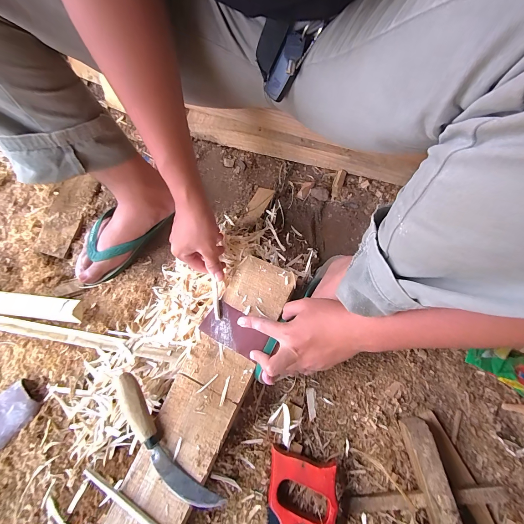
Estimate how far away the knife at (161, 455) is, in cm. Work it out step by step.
Edge pixels: (115, 377), (211, 508)
Actual size parallel to the image plane ≈ 20.7 cm
Apparent size = √((211 - 115)² + (508 - 377)²) = 162 px
Focal length ≈ 280 px
Depth = focal length · actual size / apparent size = 280 · 20.7 / 162 = 35.8 cm
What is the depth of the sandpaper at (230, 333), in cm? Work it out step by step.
Edge pixels: (208, 313), (263, 349)
Actual size parallel to the image plane ≈ 9.7 cm
Apparent size = √((263 - 208)² + (349 - 313)²) = 66 px
Depth = focal length · actual size / apparent size = 280 · 9.7 / 66 = 41.2 cm
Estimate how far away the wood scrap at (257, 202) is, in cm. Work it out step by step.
Edge pixels: (268, 188), (249, 219)
Actual size parallel to the image plane ≈ 7.1 cm
Apparent size = √((268 - 249)² + (219 - 188)²) = 36 px
Depth = focal length · actual size / apparent size = 280 · 7.1 / 36 = 55.2 cm
